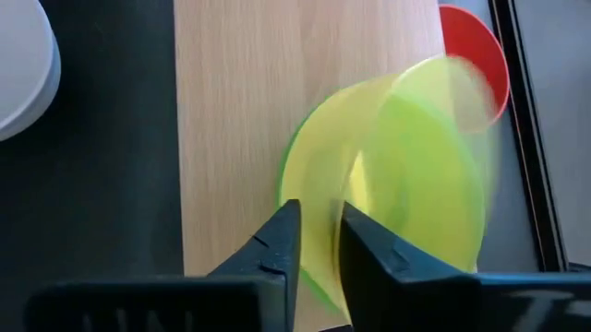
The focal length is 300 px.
1. Is it the spot at (x=41, y=301) or the yellow-green bowl at (x=416, y=175) that's closer to the camera?
spot at (x=41, y=301)
2. Between the spot at (x=138, y=161) and the spot at (x=208, y=17), which is further from where the shot was taken?
spot at (x=138, y=161)
3. Is the spot at (x=530, y=205) more in the foreground than the spot at (x=90, y=62)? (Y/N)
N
4. From where this photo was taken, how far away is the spot at (x=129, y=63) in cm? Digits only.
29
5. Is the spot at (x=102, y=62) more distant from the camera than 20 cm? (Y/N)
Y
